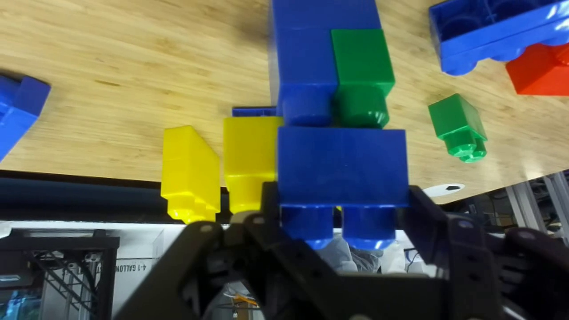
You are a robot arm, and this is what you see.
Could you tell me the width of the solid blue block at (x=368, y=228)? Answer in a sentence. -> Width-wise, the solid blue block at (x=368, y=228) comes in at 24 mm.
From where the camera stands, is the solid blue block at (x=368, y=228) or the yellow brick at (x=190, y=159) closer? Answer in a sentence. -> Of the solid blue block at (x=368, y=228) and the yellow brick at (x=190, y=159), the camera is closer to the solid blue block.
